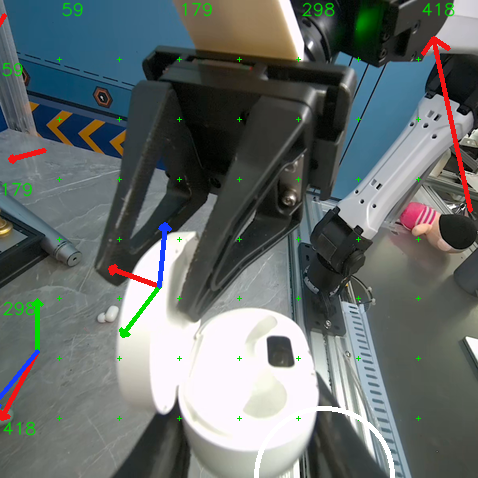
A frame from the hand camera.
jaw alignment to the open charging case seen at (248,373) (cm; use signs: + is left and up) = -0.1, 2.6
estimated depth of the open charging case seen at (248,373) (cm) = 7.0
